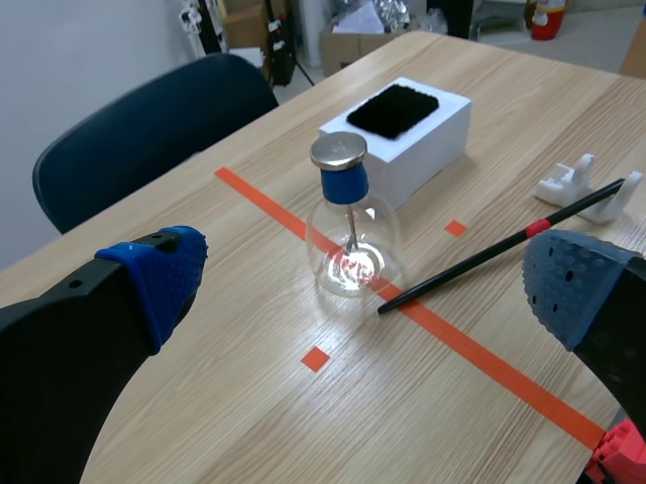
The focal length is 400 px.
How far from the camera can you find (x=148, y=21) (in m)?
1.491

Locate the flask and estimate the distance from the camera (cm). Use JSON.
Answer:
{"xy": [348, 251], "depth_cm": 36.2}

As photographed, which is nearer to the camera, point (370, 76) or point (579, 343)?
point (579, 343)

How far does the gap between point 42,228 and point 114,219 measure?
0.949m

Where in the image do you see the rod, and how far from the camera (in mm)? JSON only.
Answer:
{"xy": [474, 261], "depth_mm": 399}

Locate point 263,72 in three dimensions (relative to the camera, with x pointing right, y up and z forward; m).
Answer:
(-0.357, 1.014, 2.257)

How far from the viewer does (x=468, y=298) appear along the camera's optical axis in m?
0.391

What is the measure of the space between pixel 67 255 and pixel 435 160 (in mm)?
487

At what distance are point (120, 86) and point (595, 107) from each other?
1.418 meters

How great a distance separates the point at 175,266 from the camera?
0.331ft

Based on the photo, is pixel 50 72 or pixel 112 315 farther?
pixel 50 72

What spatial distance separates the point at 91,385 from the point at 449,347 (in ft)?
1.091

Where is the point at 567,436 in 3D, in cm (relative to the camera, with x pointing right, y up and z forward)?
(18.5, -14.4, 30.1)

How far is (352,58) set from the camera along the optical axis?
2.398 meters

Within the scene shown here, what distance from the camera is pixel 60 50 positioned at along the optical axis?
1139 mm

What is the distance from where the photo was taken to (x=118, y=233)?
52.6cm

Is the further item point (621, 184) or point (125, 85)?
point (125, 85)

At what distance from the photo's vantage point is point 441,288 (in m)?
0.404

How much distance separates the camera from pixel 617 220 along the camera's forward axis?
1.414ft
